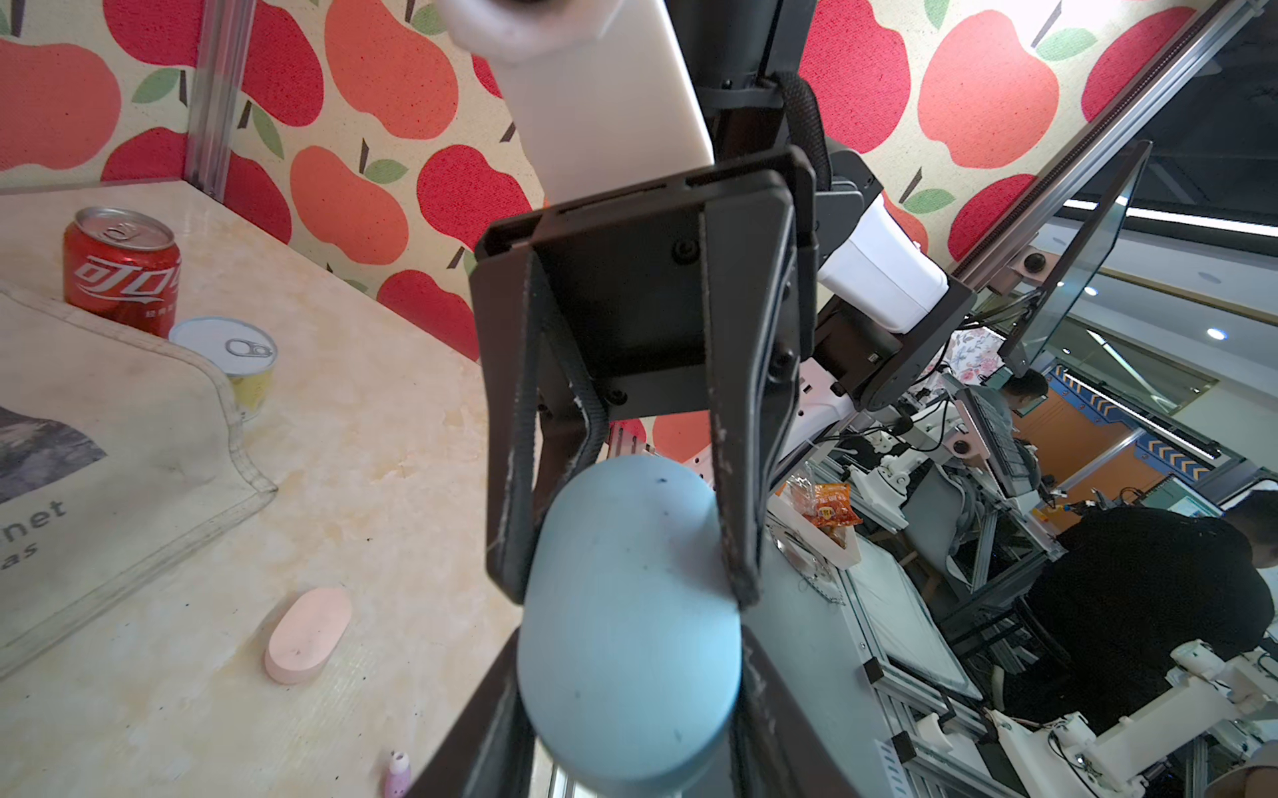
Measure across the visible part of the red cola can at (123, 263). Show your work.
Actual size ≈ 8.7 cm
Edges: (105, 318), (141, 213)
Size in pixels = √((141 − 105)² + (318 − 213)²) = 111 px
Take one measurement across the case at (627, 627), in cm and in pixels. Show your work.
Actual size ≈ 3.8 cm
Edges: (521, 627), (739, 627)
Size in pixels = 739 − 521 = 218 px
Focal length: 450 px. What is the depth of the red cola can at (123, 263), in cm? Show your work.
Distance from the camera = focal length × actual size ÷ size in pixels = 450 × 8.7 ÷ 111 = 35.3 cm
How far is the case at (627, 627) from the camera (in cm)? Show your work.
Distance from the camera = focal length × actual size ÷ size in pixels = 450 × 3.8 ÷ 218 = 7.8 cm
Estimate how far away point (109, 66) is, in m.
0.521
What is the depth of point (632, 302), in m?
0.122
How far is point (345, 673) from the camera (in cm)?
33.6
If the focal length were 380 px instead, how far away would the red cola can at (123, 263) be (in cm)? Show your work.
Distance from the camera = focal length × actual size ÷ size in pixels = 380 × 8.7 ÷ 111 = 29.8 cm
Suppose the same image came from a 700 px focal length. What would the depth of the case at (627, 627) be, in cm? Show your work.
Distance from the camera = focal length × actual size ÷ size in pixels = 700 × 3.8 ÷ 218 = 12.2 cm
